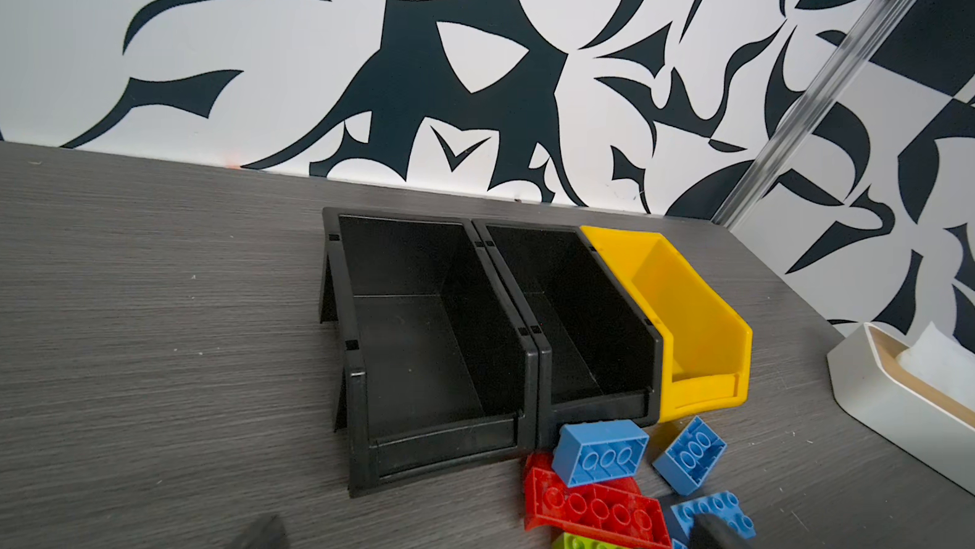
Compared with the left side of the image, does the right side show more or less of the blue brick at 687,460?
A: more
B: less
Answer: A
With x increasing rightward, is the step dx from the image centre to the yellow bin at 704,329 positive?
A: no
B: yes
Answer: B
